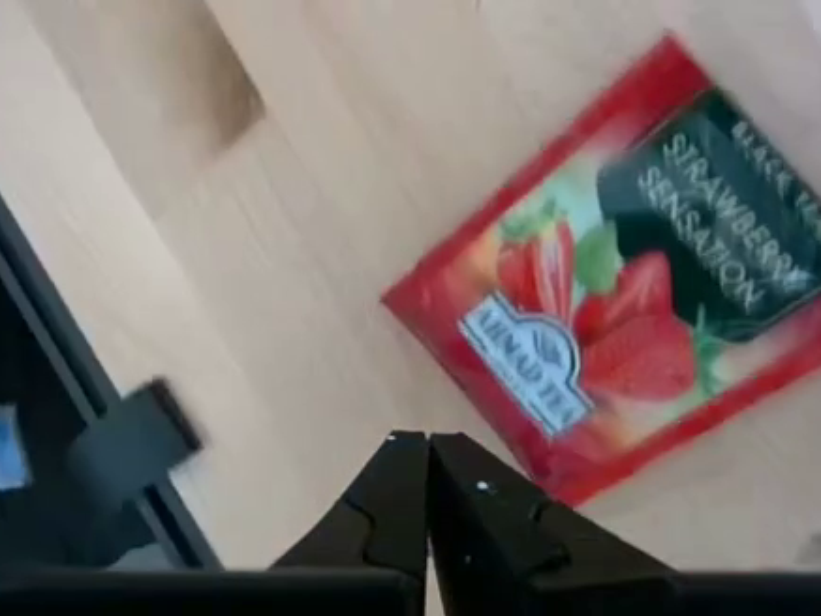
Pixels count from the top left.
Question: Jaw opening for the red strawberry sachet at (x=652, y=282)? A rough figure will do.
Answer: 8 cm

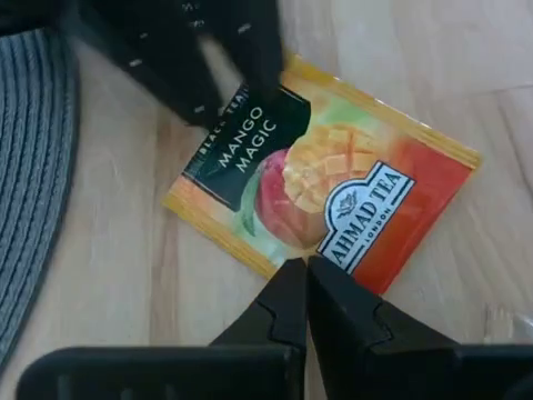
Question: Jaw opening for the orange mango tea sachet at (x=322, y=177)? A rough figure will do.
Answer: 7 cm

